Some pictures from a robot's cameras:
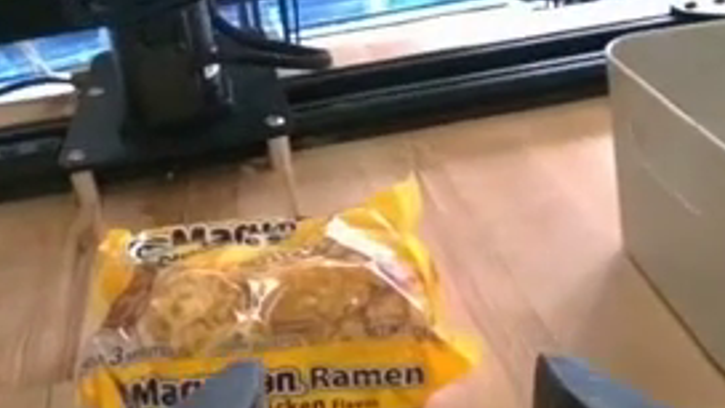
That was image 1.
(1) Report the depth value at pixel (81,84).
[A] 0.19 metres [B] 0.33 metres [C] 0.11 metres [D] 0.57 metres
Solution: D
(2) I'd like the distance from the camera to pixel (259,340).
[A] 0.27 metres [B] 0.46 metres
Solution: A
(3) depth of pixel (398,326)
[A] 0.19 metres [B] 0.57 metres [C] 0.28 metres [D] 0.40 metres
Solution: C
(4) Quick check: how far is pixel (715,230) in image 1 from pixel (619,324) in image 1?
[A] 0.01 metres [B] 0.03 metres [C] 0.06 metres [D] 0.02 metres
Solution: C
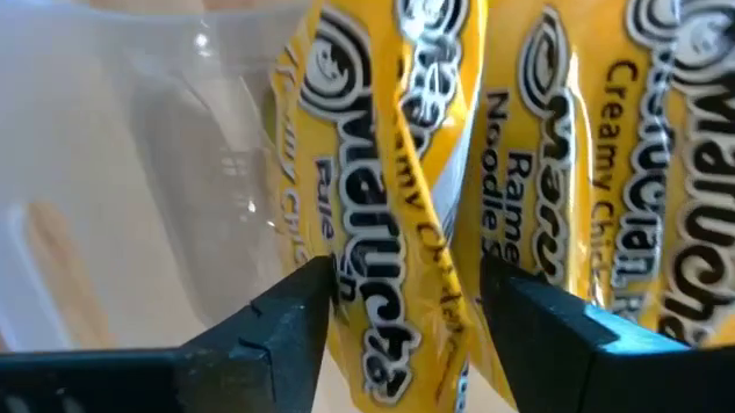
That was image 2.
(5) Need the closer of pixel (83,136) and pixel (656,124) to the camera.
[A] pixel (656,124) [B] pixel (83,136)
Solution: A
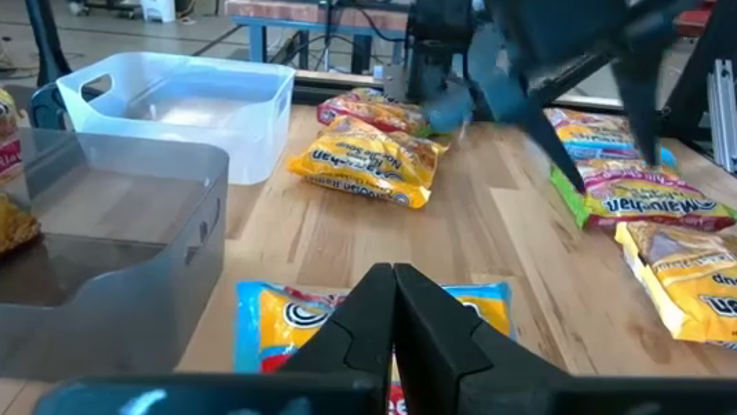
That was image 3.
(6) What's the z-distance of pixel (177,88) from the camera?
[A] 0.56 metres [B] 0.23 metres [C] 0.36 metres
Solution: A
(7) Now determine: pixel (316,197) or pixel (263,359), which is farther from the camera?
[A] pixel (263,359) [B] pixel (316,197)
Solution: B
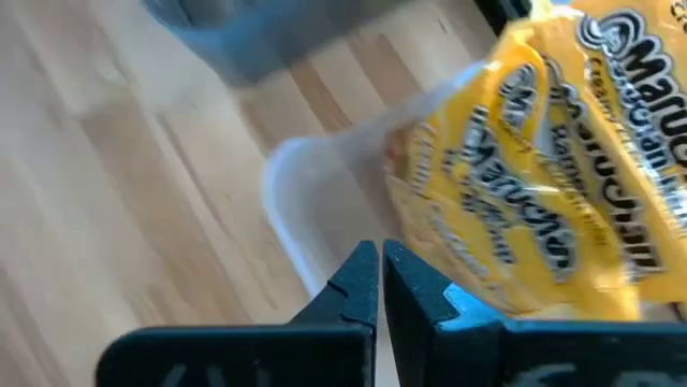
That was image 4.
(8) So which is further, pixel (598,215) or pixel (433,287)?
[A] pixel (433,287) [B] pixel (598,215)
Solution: B
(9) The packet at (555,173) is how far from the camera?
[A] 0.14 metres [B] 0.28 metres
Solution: A
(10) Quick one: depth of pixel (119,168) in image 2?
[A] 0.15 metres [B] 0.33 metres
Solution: A
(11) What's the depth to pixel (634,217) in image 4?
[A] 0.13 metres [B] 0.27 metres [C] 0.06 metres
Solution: A
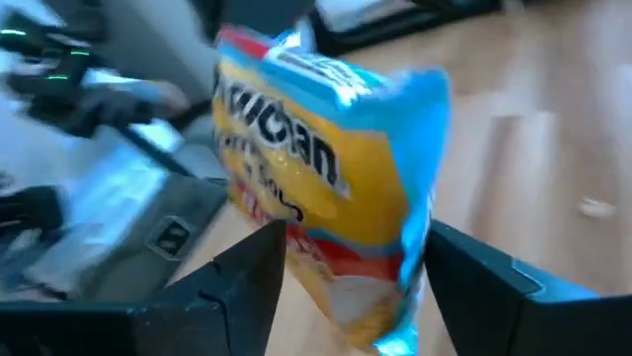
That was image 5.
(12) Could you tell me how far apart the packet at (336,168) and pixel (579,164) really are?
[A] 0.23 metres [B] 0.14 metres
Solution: A
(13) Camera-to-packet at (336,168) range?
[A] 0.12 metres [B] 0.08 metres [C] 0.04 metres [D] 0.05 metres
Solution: B
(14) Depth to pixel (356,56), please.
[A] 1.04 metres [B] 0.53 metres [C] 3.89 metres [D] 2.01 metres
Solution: B
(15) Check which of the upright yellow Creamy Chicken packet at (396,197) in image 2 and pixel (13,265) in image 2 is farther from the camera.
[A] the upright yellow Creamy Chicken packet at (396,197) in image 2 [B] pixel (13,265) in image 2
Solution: B
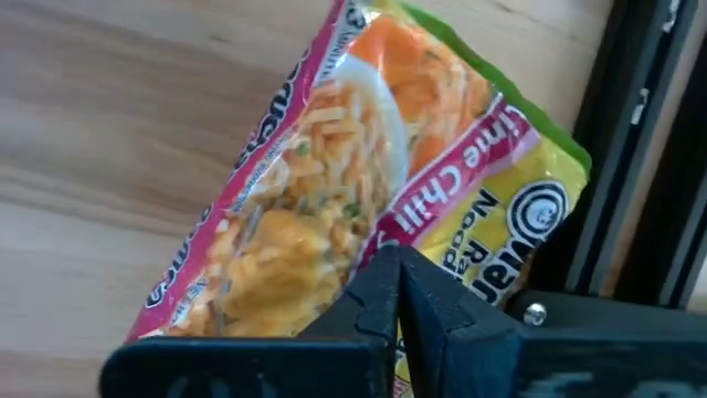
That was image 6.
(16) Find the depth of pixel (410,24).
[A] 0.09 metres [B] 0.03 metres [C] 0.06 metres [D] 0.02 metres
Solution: A
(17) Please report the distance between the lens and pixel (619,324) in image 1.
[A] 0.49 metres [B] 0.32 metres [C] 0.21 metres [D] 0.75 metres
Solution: B
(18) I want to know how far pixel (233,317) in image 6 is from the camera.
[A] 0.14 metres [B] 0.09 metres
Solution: B
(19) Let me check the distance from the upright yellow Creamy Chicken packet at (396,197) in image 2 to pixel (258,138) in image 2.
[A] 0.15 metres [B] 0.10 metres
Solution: B
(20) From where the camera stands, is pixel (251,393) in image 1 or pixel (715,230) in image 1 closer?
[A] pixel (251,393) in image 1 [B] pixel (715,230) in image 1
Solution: A
